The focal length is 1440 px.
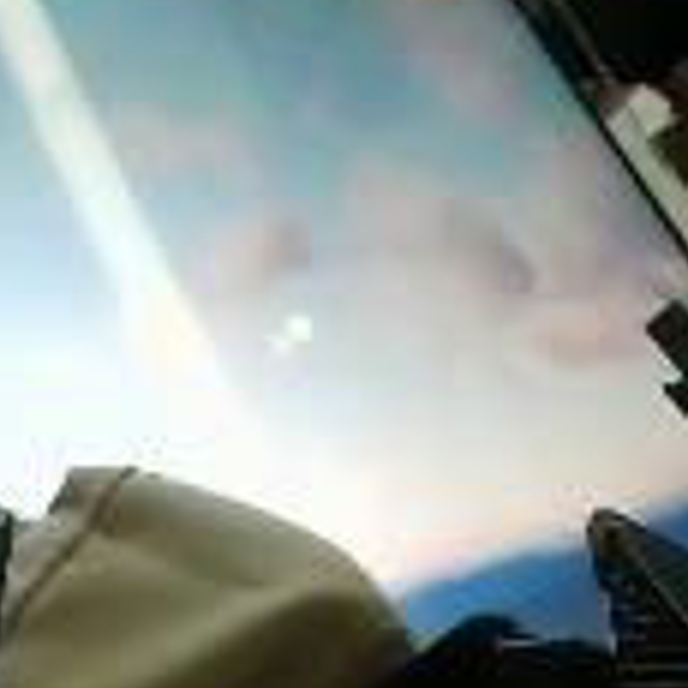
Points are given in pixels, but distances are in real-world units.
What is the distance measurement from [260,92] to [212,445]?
0.771ft

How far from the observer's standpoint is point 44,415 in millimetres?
559

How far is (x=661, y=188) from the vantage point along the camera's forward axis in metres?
0.90

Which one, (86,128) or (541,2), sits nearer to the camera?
(86,128)

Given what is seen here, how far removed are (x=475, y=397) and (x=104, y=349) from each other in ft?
0.66

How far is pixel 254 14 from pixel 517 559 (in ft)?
1.10

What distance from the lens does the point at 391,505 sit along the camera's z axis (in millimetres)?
637

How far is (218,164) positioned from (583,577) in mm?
263

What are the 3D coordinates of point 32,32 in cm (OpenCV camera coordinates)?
(-15.0, -15.0, 68.4)

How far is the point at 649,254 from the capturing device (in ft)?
2.84

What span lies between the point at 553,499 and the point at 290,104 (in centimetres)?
24.9

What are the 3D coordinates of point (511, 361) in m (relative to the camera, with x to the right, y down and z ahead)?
(0.085, 0.009, 0.740)

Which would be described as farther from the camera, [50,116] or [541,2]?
[541,2]

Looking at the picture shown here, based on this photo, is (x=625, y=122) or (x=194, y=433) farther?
(x=625, y=122)

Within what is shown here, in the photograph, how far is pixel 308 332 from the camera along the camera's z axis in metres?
0.67

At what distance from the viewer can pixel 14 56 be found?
667mm

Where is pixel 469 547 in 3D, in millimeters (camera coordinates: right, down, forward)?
(56, 91, 647)

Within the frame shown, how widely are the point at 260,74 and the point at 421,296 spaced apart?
149mm

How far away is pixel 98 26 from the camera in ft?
2.34

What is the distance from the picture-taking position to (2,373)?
0.56 m

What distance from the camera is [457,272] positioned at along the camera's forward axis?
0.76 meters
